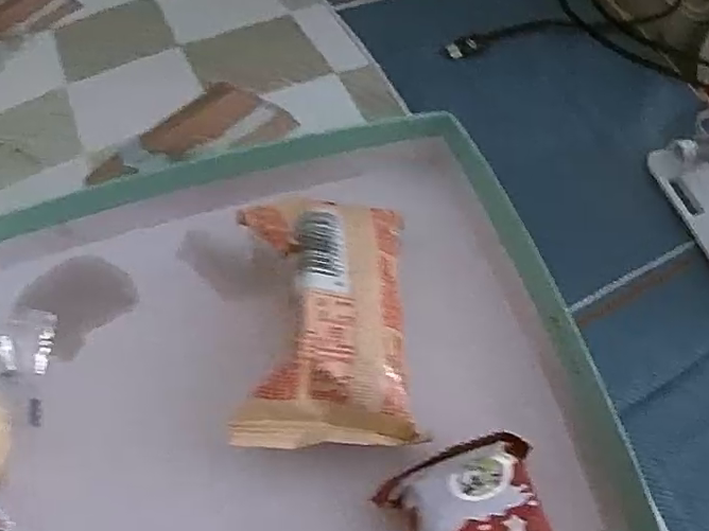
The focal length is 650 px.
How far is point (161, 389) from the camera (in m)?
0.242
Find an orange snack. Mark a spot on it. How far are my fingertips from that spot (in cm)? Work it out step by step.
Where the fingertips would meet: at (300, 523), depth: about 12.9 cm
Orange snack: at (339, 389), depth: about 20.6 cm
Forward = object depth - fingertip depth = 20.6 - 12.9 = 7.7 cm
Right of the fingertips: about 1.3 cm
Down from the fingertips: about -2.2 cm
Straight-line distance = sqrt(forward^2 + right^2 + down^2) = sqrt(7.7^2 + 1.3^2 + (-2.2)^2) = 8.1 cm
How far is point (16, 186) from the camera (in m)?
0.290
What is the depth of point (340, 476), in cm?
22.6
